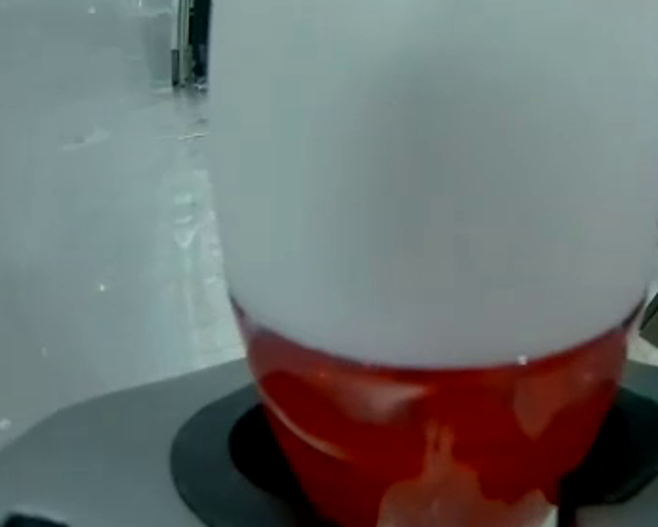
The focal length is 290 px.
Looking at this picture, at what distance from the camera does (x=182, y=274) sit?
0.483 metres

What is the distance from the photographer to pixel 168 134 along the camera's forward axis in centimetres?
103.1

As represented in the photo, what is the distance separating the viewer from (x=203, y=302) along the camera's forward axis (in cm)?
44.2

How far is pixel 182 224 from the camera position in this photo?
591mm

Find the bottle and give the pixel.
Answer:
[441, 128]

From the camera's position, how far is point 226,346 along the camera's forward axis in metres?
0.386

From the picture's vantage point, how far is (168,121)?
3.893 feet

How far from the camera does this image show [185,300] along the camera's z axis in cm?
44.2

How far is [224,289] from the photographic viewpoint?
18.23 inches
